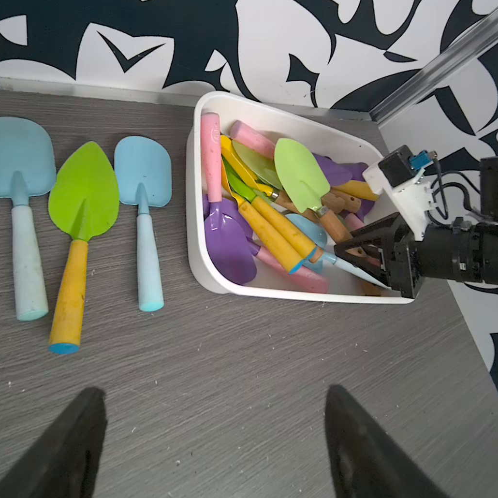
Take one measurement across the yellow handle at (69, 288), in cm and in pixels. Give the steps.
True size ≈ 10.2 cm
Opposite edges: (63, 353), (75, 240)
Size in pixels = √((75 - 63)² + (353 - 240)²) = 114 px
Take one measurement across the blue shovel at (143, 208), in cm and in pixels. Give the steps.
True size ≈ 20.6 cm
Opposite edges: (141, 136), (147, 311)
Size in pixels = √((147 - 141)² + (311 - 136)²) = 175 px
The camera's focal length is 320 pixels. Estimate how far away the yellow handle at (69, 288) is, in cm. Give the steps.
Distance from the camera = focal length · true size / size in pixels = 320 · 10.2 / 114 = 28.6 cm
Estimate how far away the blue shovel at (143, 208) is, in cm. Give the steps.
Distance from the camera = focal length · true size / size in pixels = 320 · 20.6 / 175 = 37.7 cm
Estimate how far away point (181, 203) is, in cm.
42.3
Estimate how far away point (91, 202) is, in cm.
36.0
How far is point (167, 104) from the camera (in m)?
0.503
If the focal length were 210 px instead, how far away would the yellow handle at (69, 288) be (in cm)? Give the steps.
Distance from the camera = focal length · true size / size in pixels = 210 · 10.2 / 114 = 18.8 cm
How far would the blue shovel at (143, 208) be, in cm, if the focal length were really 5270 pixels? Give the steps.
Distance from the camera = focal length · true size / size in pixels = 5270 · 20.6 / 175 = 620.4 cm
